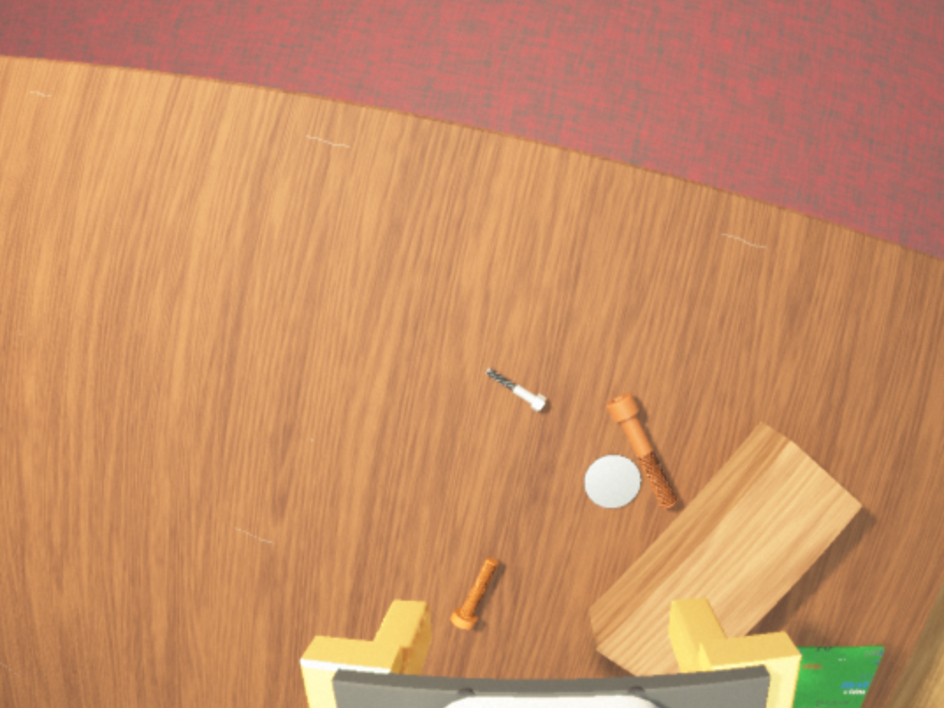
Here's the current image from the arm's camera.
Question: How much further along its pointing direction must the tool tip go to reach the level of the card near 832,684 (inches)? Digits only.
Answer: 4.4

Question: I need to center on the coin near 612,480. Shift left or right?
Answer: right

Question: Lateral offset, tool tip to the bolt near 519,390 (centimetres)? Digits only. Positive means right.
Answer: -1.2

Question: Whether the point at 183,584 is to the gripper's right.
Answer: no

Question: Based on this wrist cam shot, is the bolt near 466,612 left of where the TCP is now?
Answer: yes

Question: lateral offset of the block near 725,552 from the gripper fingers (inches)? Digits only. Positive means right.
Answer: +2.8

